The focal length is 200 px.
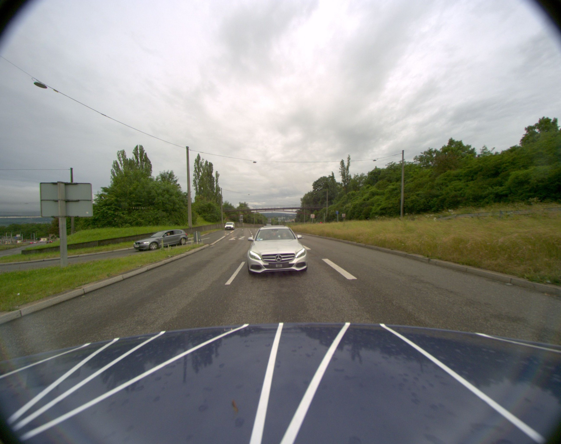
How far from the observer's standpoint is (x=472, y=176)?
26.2 m

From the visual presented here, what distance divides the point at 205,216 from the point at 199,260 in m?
40.6

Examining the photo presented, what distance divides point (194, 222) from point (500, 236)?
35029 millimetres

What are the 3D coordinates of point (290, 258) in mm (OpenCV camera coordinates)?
(262, 940, 5481)

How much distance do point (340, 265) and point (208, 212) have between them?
148ft

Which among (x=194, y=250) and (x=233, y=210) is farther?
(x=233, y=210)

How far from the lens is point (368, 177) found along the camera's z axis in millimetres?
69039

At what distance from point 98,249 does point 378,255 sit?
2148 centimetres

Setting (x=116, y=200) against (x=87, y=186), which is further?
(x=116, y=200)

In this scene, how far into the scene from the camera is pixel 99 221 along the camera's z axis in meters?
24.8

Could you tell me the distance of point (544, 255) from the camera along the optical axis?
15.9 ft

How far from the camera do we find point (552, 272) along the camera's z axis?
4.32 metres

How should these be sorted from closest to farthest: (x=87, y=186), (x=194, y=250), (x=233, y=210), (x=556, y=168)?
1. (x=87, y=186)
2. (x=194, y=250)
3. (x=556, y=168)
4. (x=233, y=210)

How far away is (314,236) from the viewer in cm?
2146

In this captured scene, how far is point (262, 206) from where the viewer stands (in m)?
74.4

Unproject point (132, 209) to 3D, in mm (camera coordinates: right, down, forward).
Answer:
(-20365, -1962, 26904)

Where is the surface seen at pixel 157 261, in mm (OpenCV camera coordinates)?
(-5352, 1628, 8515)

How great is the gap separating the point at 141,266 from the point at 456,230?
12900 millimetres

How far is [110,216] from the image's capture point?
2484 centimetres

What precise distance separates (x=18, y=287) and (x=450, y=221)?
16.7 m

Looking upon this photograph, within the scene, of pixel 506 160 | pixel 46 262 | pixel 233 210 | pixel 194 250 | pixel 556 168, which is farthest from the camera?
pixel 233 210

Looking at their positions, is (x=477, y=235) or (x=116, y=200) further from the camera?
(x=116, y=200)

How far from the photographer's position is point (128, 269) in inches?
288
